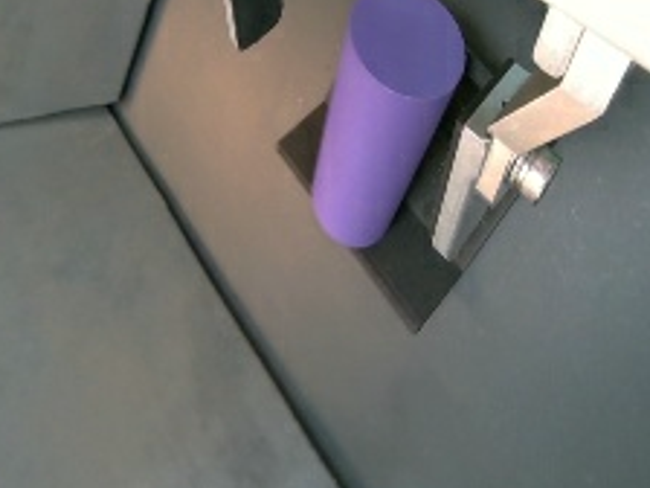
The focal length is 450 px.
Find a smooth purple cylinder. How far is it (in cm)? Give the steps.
Location: (401, 62)
Endpoints: (332, 103), (433, 129)
Span in the image = √((433 - 332)² + (129 - 103)²) = 104 px
Physical span ≈ 4.5 cm
Depth = focal length · physical span / span in the image = 450 · 4.5 / 104 = 19.5 cm
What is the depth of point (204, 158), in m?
0.368
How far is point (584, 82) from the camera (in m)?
0.086
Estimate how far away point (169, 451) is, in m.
0.321
